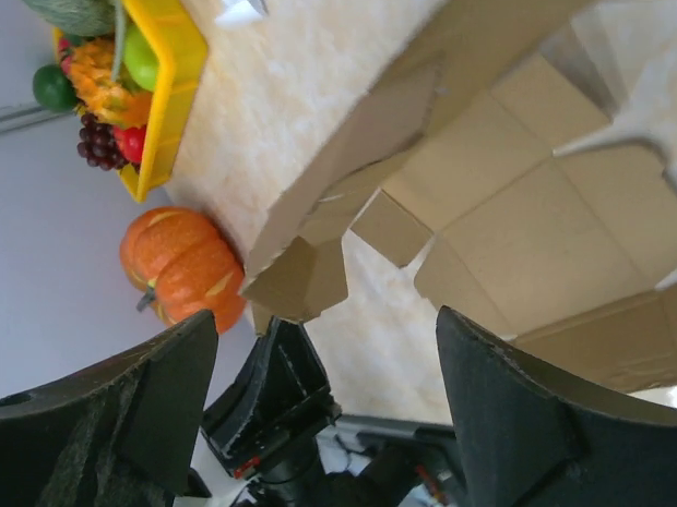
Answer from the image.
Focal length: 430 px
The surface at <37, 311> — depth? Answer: approximately 26.6 inches
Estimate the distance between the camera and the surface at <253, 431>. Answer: approximately 12.5 inches
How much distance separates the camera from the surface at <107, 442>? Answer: approximately 2.9 inches
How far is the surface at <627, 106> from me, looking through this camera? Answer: approximately 8.6 inches
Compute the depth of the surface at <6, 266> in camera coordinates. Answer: approximately 26.3 inches
